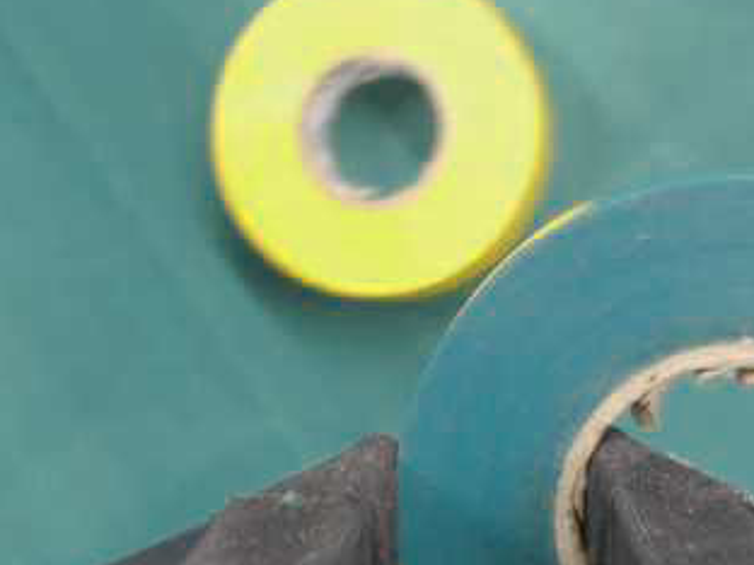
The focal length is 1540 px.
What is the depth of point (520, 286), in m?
0.146
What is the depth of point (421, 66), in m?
0.344
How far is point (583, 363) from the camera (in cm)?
14.7
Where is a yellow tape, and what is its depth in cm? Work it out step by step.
Pixel: (354, 22)
Edge pixels: (213, 130), (549, 130)
Apparent span = 549 - 213 = 336 px
Physical span: about 7.8 cm
Depth = focal length * physical span / apparent span = 1540 * 7.8 / 336 = 35.8 cm
